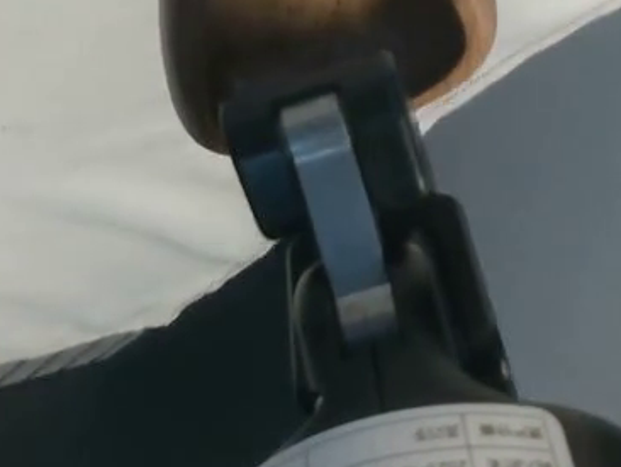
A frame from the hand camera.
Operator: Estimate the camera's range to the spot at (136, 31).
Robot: about 42.3 cm
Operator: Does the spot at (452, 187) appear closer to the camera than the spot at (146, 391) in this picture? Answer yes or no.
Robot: no
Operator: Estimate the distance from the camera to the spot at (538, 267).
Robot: about 142.7 cm
